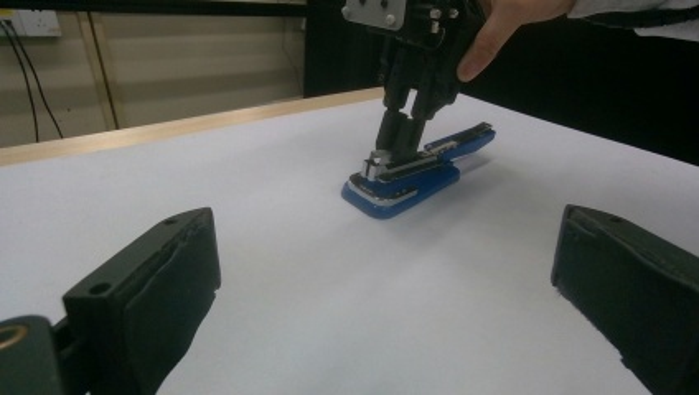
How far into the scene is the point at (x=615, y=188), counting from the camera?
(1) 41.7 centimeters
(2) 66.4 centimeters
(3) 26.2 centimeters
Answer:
1
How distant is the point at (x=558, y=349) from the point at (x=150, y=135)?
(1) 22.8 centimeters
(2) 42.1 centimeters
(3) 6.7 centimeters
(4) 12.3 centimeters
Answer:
2
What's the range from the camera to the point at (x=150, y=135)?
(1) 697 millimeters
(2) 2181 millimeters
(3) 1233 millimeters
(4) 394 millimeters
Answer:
4
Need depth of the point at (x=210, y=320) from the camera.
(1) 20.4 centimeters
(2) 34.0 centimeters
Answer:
1
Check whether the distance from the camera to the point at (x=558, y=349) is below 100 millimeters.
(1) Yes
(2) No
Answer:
2
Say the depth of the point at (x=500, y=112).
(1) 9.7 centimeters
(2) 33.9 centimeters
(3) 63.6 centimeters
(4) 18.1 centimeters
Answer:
3
